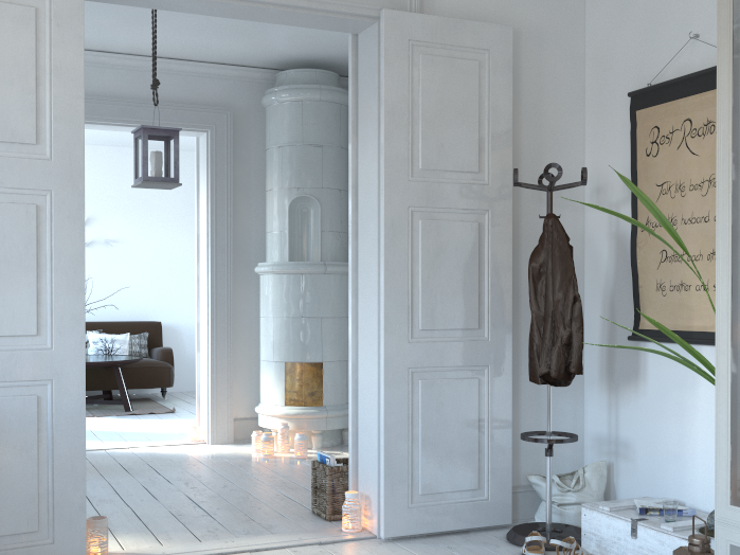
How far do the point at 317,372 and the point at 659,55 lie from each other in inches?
133

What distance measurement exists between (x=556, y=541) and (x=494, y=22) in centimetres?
239

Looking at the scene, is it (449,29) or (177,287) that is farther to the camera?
(177,287)

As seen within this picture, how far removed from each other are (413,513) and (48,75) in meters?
2.38

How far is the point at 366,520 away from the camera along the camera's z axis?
4.29m

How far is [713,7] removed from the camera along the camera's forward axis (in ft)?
12.9

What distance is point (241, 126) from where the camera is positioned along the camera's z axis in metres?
7.12

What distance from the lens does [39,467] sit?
351 cm

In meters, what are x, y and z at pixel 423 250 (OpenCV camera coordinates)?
(0.24, -0.12, 4.21)

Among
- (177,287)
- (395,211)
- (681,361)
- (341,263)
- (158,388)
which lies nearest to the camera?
(681,361)

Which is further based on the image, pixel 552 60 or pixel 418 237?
pixel 552 60

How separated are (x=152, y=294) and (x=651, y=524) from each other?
26.3 ft

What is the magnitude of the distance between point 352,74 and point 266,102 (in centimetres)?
252

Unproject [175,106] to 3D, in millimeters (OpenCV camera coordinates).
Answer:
(-1416, -1241, 6851)

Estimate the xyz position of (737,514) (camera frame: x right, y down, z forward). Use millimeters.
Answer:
(1095, 705, 2791)

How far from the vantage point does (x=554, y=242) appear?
4088 mm

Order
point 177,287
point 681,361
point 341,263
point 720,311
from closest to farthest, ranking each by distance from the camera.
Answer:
point 720,311
point 681,361
point 341,263
point 177,287

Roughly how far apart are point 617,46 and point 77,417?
116 inches

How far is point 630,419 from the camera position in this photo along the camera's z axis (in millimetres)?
4347

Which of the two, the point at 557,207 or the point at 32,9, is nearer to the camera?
the point at 32,9

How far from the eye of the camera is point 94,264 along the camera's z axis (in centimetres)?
1050

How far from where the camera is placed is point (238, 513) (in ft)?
15.3

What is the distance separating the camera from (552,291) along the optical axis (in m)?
4.08
